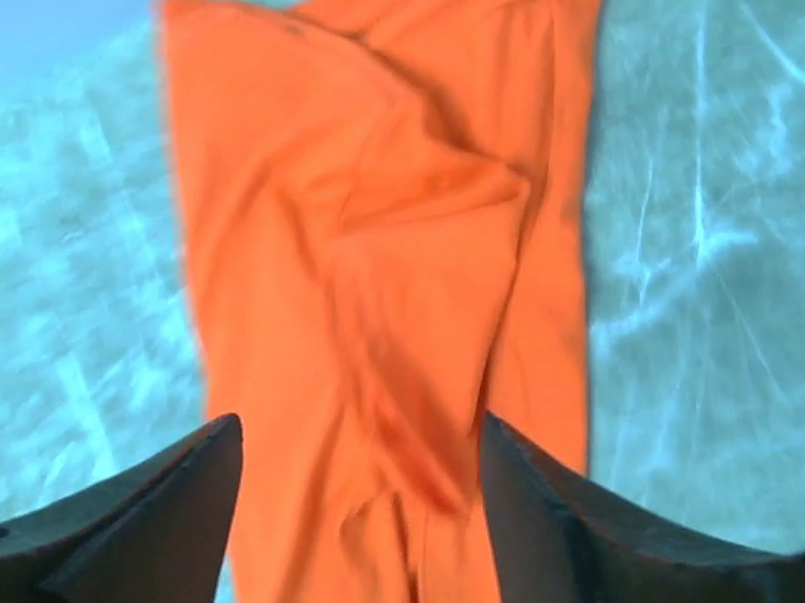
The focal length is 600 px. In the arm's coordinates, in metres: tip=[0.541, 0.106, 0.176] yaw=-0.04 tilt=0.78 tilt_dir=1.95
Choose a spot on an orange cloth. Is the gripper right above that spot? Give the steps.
Orange cloth: pixel (383, 296)
Where the gripper would land: (485, 346)
Offset right in the picture ≈ -0.049 m
Offset up in the picture ≈ 0.022 m
Picture right, in the arm's axes = (cos(yaw), sin(yaw)) = (cos(-0.04), sin(-0.04)) = (0.999, -0.040)
Picture up, in the arm's axes = (-sin(yaw), cos(yaw)) = (0.040, 0.999)
Move = offset right × picture right + offset up × picture up = -0.049 × (0.999, -0.040) + 0.022 × (0.040, 0.999) = (-0.048, 0.024) m
Goal = tip + move = (0.541, 0.106) + (-0.048, 0.024) = (0.493, 0.130) m
Length of the move = √((-0.048)² + 0.024²) = 0.054 m
Lined up (within 0.02 m)? 0.054 ≥ 0.02, so no
